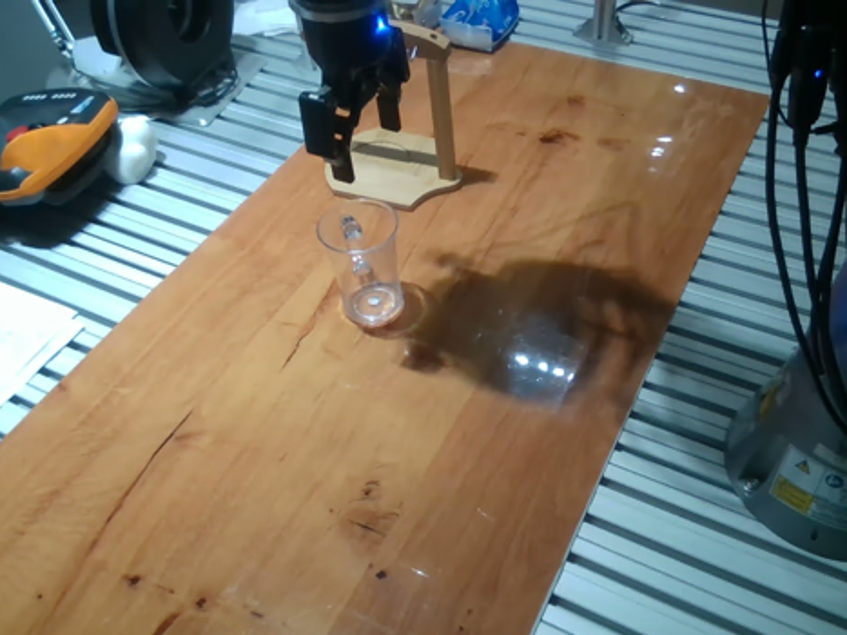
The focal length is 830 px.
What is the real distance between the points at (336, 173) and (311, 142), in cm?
4.9
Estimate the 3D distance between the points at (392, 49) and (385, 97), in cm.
5.1
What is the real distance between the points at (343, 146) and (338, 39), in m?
0.100
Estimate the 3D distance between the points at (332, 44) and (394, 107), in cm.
13.6
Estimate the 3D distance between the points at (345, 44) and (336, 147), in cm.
9.8
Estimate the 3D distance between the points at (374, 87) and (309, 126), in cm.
8.5
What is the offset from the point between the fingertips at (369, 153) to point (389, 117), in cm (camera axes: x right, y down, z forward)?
1.9, -4.0, 1.3
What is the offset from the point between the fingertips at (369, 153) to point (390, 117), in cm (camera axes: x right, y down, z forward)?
2.1, -3.9, 1.2
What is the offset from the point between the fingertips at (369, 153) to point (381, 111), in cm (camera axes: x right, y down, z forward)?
1.1, -4.5, 1.3
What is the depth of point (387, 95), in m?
0.832
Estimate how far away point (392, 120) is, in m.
0.852
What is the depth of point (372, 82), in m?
0.782
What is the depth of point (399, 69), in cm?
82.3
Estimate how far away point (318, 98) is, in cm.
72.2
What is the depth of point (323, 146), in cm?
74.8
